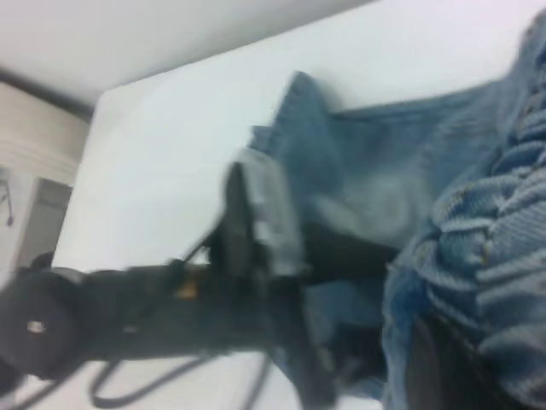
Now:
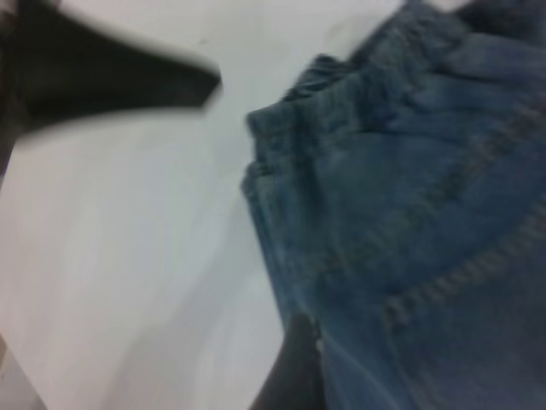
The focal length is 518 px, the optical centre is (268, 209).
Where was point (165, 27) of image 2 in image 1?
[158, 166]
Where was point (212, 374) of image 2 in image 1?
out of view
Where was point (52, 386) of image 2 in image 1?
out of view
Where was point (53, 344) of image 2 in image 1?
out of view
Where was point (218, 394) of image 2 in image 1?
out of view
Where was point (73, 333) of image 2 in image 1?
out of view
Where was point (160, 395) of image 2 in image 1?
out of view
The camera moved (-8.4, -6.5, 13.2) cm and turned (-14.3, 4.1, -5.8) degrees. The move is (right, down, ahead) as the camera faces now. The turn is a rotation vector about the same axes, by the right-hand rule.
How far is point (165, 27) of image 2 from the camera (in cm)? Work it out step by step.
Same point in image 1: (158, 166)
Lens distortion: small
Without the rotation = (158, 166) rotated by (14.3, -4.1, 5.8) degrees = (123, 14)
Disparity in x = 123 − 165 = -42 px
Pixels from centre = 123 − 268 = -145 px
Depth = (focal length × move right − pixels from centre × move ahead) ÷ disparity = (518 × (-8.4) − (-145) × 13.2) ÷ (-42) = (-4351.2 − (-1914)) ÷ (-42) = -2437.2 ÷ (-42) = 58.0 cm
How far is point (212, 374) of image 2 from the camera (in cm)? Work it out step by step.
Same point in image 1: out of view, so can't triangulate
Depth by eye ≈ 43.1 cm
